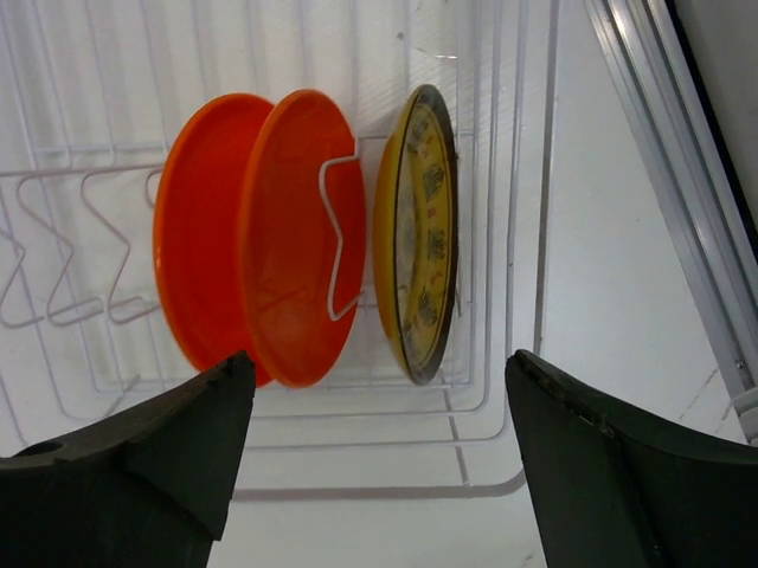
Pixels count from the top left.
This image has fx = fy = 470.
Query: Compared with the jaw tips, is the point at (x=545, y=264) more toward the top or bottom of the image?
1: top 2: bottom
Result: 1
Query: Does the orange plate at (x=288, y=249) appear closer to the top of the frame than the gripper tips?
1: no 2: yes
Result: 2
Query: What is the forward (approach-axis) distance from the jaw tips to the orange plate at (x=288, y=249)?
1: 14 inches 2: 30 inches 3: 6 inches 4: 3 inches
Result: 4
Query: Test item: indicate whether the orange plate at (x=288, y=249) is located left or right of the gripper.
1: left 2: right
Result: 1
